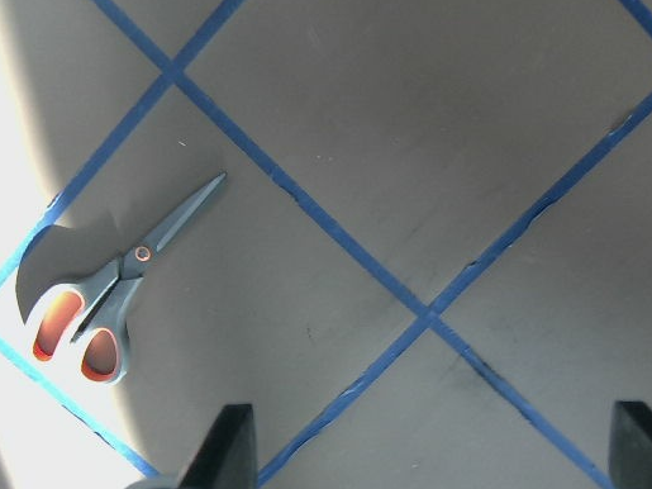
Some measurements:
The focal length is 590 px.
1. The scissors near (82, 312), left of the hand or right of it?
To center on the scissors near (82, 312), the arm must translate left.
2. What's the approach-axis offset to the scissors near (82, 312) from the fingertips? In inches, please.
Looking down the gripper's axis, the fingertips are behind the scissors near (82, 312) by 9.8 inches.
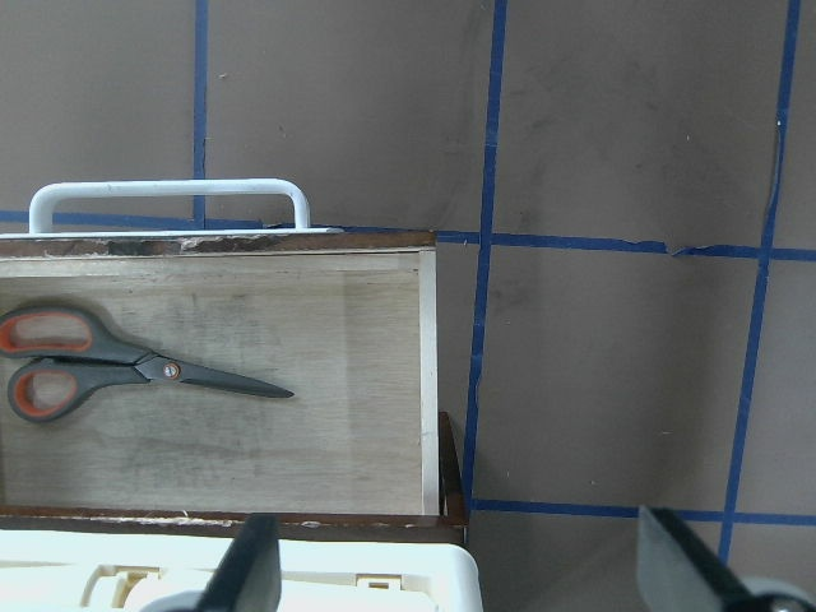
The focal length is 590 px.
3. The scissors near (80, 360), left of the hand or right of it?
To center on the scissors near (80, 360), the arm must translate left.
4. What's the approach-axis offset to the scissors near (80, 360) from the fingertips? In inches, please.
Looking down the gripper's axis, the fingertips are behind the scissors near (80, 360) by 9.0 inches.
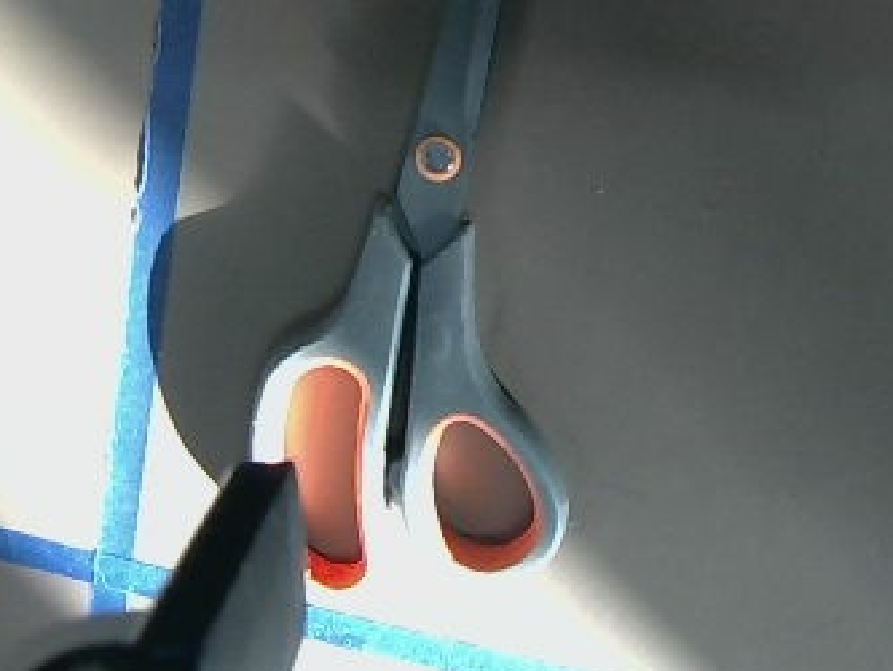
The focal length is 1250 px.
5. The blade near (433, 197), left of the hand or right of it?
To center on the blade near (433, 197), the arm must translate left.
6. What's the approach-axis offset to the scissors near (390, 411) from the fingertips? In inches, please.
Looking down the gripper's axis, the fingertips are behind the scissors near (390, 411) by 5.1 inches.
